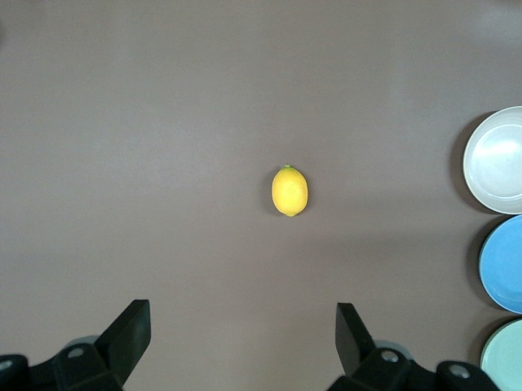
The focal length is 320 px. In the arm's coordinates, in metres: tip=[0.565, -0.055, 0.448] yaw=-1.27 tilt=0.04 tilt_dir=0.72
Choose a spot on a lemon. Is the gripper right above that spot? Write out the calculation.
Lemon: pixel (289, 185)
Spot straight below the gripper: (262, 219)
Offset right in the image ~ 0.049 m
Offset up in the image ~ 0.066 m
Image right, in the arm's axes = (cos(yaw), sin(yaw)) = (cos(-1.27), sin(-1.27)) = (0.296, -0.955)
Image up, in the arm's axes = (-sin(yaw), cos(yaw)) = (0.955, 0.296)
Move = offset right * image right + offset up * image up = 0.049 * (0.296, -0.955) + 0.066 * (0.955, 0.296) = (0.078, -0.027) m
New position = tip + move = (0.565, -0.055) + (0.078, -0.027) = (0.643, -0.082) m
Distance to move = sqrt(0.078**2 + (-0.027)**2) = 0.083 m
Lined up (within 0.02 m)? 0.083 >= 0.02, so no
